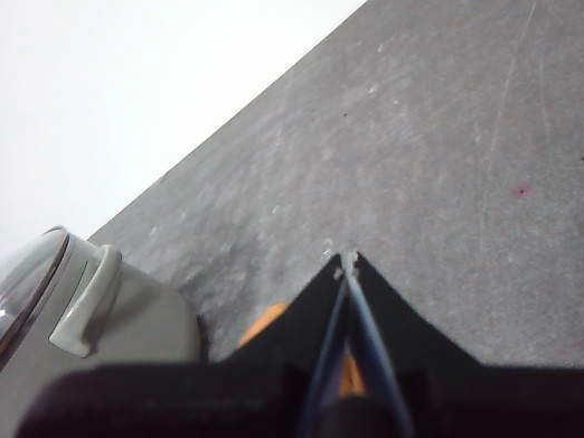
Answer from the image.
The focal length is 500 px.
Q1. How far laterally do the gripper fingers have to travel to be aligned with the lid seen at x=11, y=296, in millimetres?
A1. left 289

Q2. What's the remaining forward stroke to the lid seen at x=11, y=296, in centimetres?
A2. 25.2

